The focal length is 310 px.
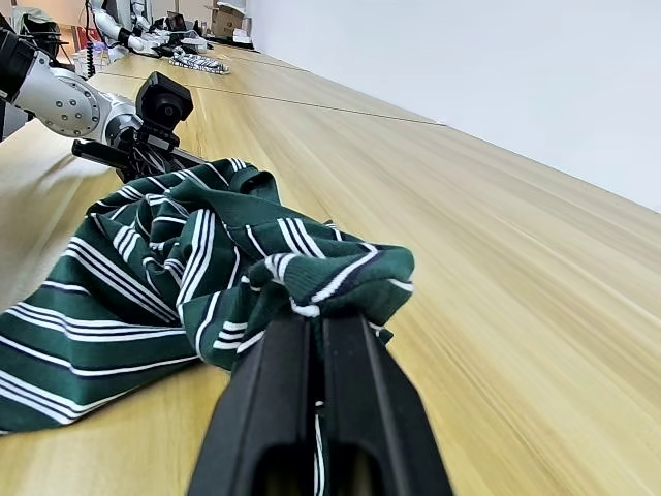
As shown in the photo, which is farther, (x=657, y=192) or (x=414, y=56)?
(x=414, y=56)

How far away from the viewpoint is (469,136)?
0.85m

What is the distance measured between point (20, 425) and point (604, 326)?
39.6 cm

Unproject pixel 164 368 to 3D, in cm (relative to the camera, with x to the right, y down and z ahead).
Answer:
(-8.3, 5.1, 15.9)

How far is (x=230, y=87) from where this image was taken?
0.88 m

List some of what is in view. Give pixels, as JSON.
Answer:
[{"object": "T-shirt", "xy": [186, 270]}]

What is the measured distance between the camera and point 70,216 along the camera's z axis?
272 mm

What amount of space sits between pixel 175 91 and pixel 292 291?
0.33 metres

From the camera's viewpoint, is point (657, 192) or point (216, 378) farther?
point (657, 192)

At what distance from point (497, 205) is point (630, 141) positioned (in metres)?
0.35

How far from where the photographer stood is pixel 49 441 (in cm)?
13.4

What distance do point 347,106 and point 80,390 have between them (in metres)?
0.96

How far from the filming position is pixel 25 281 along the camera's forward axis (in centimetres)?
20.5

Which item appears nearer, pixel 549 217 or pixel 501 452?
pixel 501 452

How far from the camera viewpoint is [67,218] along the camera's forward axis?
0.27m

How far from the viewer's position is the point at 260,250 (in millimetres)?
128

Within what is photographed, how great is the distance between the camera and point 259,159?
457mm

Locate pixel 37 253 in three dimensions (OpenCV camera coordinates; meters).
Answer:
(-0.213, -0.010, 0.227)
